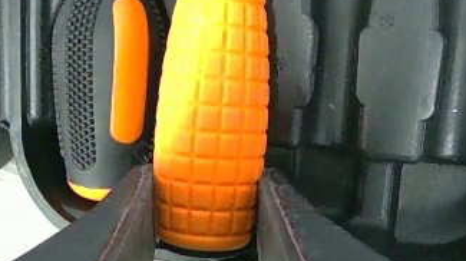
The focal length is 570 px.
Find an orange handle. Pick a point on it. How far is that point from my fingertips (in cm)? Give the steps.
Where the fingertips would meet: pixel (206, 180), depth ~ 14.9 cm
Orange handle: pixel (214, 92), depth ~ 13.1 cm
Ahead = object depth - fingertip depth = 13.1 - 14.9 = -1.8 cm
Right of the fingertips ~ 0.2 cm
Down from the fingertips ~ -2.2 cm
Distance = sqrt(ahead**2 + right**2 + down**2) = sqrt((-1.8)**2 + 0.2**2 + (-2.2)**2) = 2.8 cm
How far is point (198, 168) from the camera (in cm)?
13.0
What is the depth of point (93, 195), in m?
0.159
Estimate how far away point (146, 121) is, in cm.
15.6
